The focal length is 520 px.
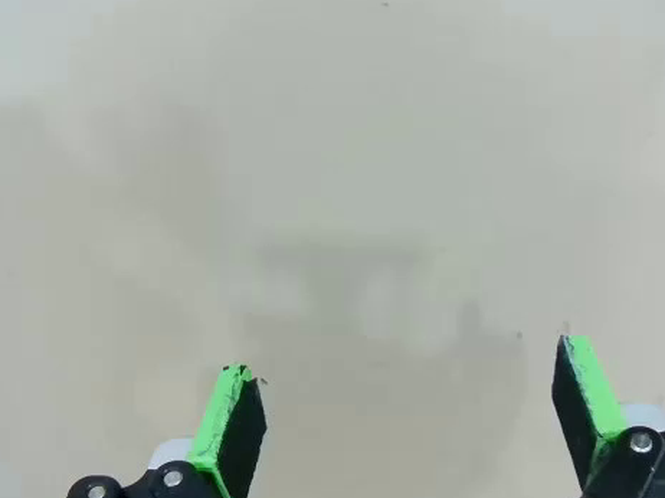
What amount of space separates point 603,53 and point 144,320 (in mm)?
292

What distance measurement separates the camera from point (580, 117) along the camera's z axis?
258 mm

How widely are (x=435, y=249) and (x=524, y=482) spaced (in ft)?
0.433

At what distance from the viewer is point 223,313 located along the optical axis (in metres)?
0.246

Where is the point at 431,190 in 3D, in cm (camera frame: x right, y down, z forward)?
(4.8, -2.9, 25.3)

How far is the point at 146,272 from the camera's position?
24.7 centimetres

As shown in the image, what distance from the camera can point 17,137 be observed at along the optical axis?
0.827 ft

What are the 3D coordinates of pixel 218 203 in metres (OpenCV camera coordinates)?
(-0.056, -0.022, 0.250)

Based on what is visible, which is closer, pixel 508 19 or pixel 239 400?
pixel 239 400

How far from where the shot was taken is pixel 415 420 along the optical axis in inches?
9.57

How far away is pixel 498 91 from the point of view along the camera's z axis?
0.258m

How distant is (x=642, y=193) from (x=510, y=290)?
0.323 feet

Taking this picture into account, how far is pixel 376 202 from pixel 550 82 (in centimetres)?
11.9

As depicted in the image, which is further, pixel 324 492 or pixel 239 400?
pixel 324 492

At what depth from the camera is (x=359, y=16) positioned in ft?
0.855

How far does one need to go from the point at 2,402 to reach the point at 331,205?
0.211 meters

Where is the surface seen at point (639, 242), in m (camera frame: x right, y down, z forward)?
(0.168, -0.002, 0.252)

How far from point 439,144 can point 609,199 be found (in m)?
0.099

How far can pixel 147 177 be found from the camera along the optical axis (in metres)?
0.251

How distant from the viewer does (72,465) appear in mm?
238

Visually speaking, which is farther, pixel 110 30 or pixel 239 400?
pixel 110 30
